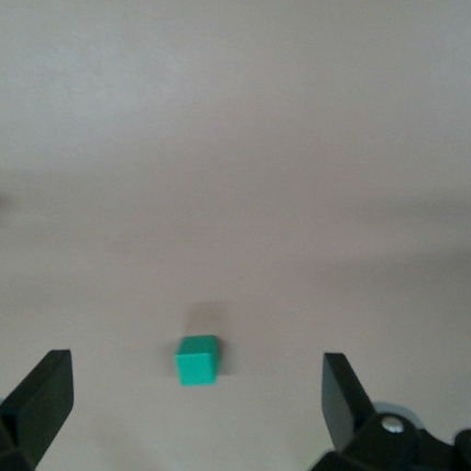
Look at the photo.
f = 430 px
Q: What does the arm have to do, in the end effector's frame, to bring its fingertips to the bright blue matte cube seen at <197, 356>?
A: The hand-frame displacement from the fingertips to the bright blue matte cube seen at <197, 356> is 30 mm left, 187 mm down and 395 mm forward.
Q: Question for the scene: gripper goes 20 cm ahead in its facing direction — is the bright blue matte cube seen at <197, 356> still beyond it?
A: yes
